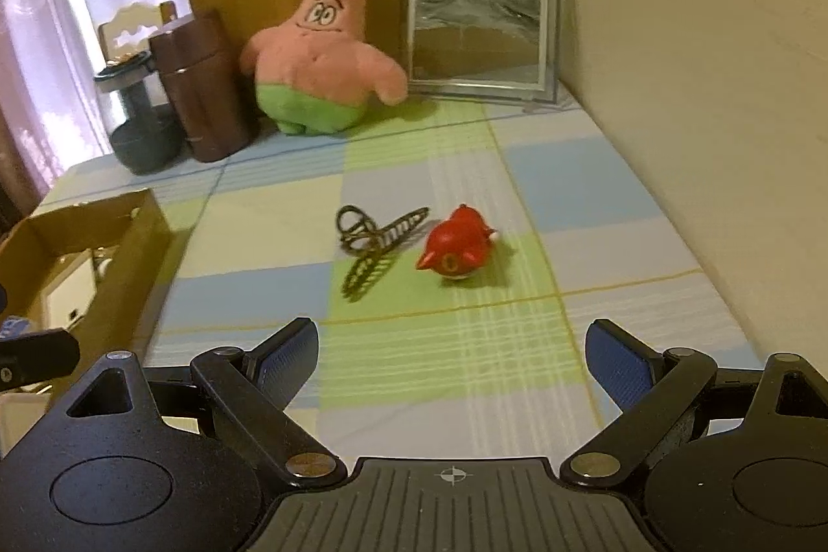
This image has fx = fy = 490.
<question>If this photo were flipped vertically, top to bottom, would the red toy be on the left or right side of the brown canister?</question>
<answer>Right</answer>
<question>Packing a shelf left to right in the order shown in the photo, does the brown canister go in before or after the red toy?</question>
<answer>Before</answer>
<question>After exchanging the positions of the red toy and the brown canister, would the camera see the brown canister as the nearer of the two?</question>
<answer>Yes</answer>
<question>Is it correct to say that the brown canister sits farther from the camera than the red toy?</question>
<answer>Yes</answer>
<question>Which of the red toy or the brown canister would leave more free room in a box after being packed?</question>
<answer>The red toy</answer>
